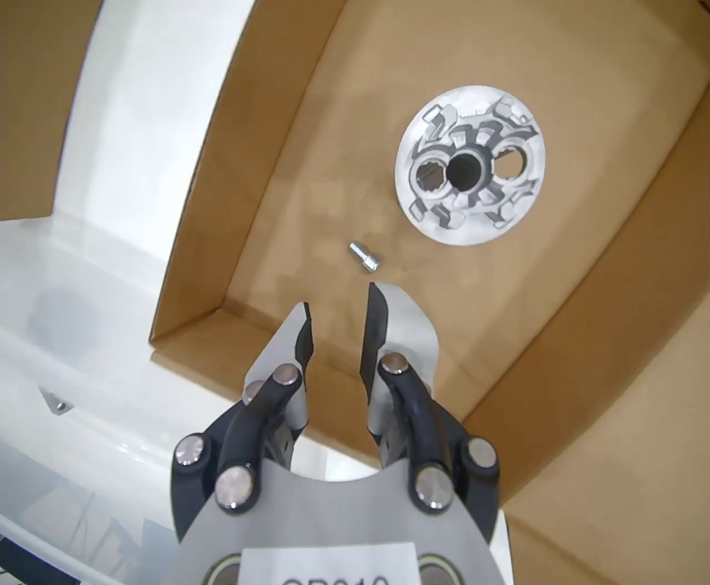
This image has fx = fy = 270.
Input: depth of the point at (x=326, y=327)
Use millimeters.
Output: 188 millimeters.
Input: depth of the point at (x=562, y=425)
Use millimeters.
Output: 139 millimeters.
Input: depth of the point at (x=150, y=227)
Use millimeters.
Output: 180 millimeters.
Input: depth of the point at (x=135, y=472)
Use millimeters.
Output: 262 millimeters.
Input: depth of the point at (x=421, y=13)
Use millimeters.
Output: 131 millimeters.
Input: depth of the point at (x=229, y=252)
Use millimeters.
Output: 160 millimeters.
